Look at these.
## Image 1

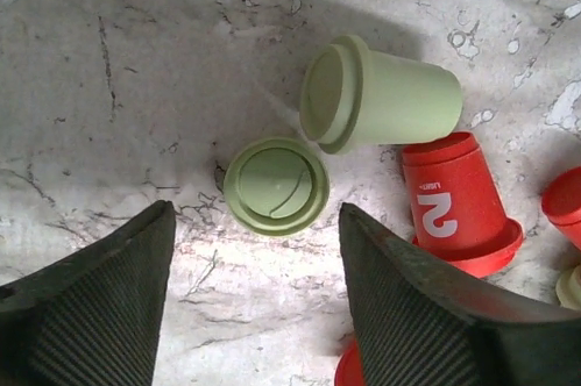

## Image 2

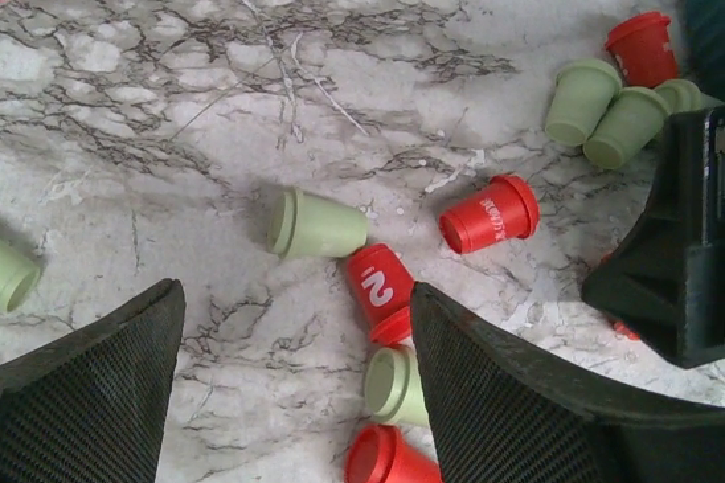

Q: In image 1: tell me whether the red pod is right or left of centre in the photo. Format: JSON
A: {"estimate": "right"}
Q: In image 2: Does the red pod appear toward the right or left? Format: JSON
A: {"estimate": "right"}
